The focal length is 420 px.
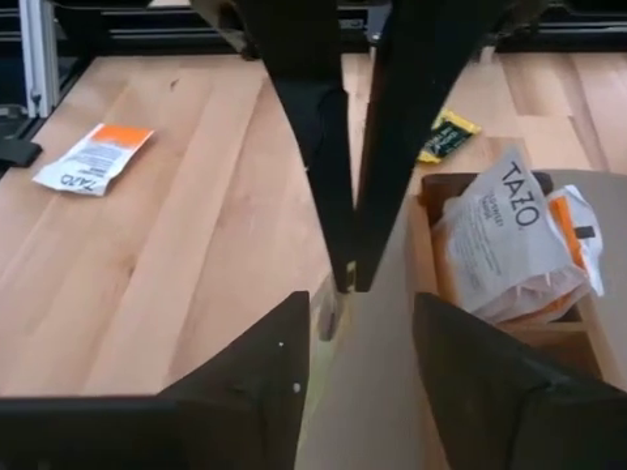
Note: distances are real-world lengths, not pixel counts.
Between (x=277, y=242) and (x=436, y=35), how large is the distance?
217 millimetres

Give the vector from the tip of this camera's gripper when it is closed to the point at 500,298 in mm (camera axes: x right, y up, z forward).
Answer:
(68, -9, 73)

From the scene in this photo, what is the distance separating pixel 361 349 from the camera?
0.780 feet

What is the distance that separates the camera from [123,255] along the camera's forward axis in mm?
295

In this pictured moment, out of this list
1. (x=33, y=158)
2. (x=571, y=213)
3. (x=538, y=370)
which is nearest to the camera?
(x=538, y=370)

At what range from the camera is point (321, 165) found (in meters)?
0.10

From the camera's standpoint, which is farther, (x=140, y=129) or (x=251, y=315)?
(x=140, y=129)

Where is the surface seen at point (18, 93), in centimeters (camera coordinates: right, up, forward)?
(-30.9, 14.9, 45.1)

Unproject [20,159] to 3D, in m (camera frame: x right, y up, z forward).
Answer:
(-0.243, 0.062, 0.357)

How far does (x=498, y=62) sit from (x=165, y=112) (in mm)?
320

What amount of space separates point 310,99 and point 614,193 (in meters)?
0.29

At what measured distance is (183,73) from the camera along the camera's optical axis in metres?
0.43

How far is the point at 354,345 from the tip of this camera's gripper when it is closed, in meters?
0.14

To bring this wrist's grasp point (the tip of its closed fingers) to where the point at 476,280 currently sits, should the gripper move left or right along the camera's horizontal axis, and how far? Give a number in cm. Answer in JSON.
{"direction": "right", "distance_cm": 6.1}

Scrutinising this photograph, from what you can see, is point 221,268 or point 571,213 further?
point 221,268

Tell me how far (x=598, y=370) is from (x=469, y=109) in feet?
0.83

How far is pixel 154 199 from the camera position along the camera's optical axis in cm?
32.6

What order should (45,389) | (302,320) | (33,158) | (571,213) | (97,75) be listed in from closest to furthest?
(302,320) → (571,213) → (45,389) → (33,158) → (97,75)

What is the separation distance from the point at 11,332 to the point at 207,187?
0.514ft

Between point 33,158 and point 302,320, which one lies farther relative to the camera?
point 33,158

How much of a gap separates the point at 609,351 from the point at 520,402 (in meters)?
0.15

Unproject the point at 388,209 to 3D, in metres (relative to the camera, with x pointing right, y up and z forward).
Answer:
(0.018, 0.006, 0.102)

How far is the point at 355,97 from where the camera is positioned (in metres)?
0.39

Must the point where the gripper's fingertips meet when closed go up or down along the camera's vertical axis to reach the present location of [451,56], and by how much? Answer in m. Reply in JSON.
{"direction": "up", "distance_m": 0.056}

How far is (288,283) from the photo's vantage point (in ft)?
0.88

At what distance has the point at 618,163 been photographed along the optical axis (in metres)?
0.31

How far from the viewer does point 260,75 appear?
41.9 cm
